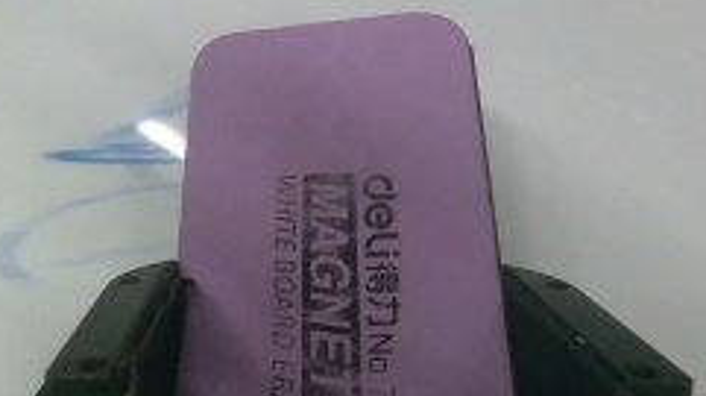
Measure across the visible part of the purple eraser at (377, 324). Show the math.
Real span: about 4.1 cm
Edges: (188, 324), (502, 324)
Span in pixels = 502 - 188 = 314 px
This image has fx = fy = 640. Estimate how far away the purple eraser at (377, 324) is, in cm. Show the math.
Depth = focal length * real span / span in pixels = 640 * 4.1 / 314 = 8.4 cm
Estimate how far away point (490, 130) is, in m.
0.141
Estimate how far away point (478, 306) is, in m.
0.082
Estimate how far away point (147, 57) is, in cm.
15.5
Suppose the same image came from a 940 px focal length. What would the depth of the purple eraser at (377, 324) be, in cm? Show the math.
Depth = focal length * real span / span in pixels = 940 * 4.1 / 314 = 12.3 cm
